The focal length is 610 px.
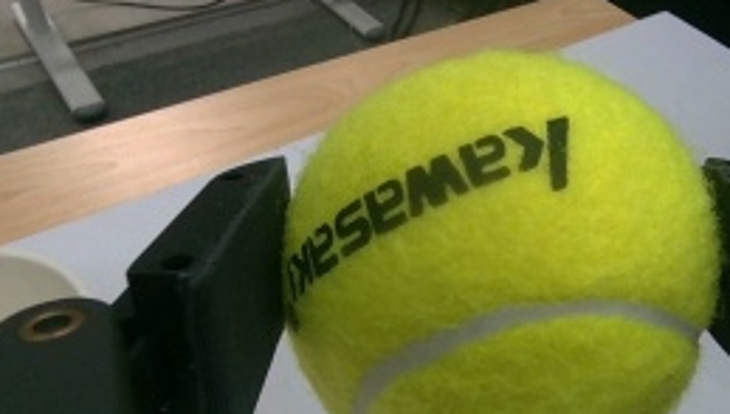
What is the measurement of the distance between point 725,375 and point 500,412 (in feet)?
0.901

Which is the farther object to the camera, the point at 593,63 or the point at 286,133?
the point at 593,63

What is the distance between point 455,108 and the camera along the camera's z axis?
8.6 cm

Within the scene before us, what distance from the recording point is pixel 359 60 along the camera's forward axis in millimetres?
529

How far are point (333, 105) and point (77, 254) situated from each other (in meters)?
0.216

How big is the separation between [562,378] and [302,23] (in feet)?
6.448

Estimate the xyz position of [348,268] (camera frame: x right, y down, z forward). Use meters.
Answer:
(-0.002, 0.009, 0.087)

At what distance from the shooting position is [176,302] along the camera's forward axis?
78mm

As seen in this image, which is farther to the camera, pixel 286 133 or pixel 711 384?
pixel 286 133

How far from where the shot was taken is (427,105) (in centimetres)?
8.9

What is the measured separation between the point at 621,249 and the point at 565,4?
2.021 ft

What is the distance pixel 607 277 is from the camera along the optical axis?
7.4 cm

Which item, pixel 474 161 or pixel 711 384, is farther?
pixel 711 384

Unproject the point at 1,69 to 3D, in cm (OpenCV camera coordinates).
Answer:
(-88.2, -33.4, 167.1)

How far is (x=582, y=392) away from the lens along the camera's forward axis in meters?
0.075

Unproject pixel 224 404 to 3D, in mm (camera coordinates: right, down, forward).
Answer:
(-19, 26, 83)

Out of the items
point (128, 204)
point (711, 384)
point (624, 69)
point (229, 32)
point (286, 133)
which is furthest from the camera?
point (229, 32)

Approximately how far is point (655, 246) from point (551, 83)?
2.8 cm

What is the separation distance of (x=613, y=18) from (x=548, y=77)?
23.34 inches

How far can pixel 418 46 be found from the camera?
1.804 ft

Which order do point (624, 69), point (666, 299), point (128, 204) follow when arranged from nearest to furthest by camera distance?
1. point (666, 299)
2. point (128, 204)
3. point (624, 69)

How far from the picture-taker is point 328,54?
1.824 metres

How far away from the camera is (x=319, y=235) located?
0.306 ft
